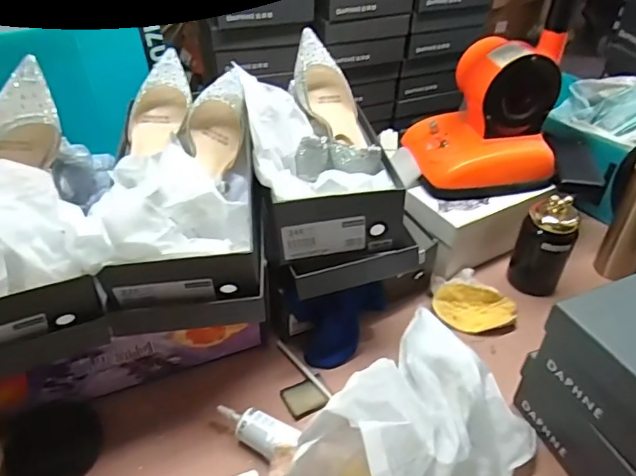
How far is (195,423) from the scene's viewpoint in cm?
62.9

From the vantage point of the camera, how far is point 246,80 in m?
0.62

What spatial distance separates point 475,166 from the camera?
0.80m

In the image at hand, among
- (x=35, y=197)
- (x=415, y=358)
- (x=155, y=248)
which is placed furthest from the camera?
(x=415, y=358)

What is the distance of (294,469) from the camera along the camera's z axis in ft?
1.58

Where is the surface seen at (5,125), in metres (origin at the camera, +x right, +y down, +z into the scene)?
(-0.336, -0.121, 0.555)

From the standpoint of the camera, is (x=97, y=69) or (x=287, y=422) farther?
(x=97, y=69)

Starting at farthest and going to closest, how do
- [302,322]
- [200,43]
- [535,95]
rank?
[200,43]
[535,95]
[302,322]

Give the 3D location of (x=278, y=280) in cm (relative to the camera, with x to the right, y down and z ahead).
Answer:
(-5.1, 5.5, 66.4)

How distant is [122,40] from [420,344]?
56.4 centimetres

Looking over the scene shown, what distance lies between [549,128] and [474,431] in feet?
1.92

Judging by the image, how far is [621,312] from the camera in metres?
0.51

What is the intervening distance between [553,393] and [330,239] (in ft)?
1.00

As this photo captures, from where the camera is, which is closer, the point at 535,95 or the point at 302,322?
the point at 302,322

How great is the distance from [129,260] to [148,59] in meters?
0.35

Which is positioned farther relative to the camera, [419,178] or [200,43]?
[200,43]

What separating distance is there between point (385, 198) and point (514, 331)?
0.31m

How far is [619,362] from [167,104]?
1.932 ft

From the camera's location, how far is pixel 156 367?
66.3 cm

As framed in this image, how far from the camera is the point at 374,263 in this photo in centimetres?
65.9

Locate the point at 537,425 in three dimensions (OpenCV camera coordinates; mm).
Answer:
(264, 225, 619)

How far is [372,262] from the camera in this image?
2.157 ft

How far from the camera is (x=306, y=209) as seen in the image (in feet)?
1.97
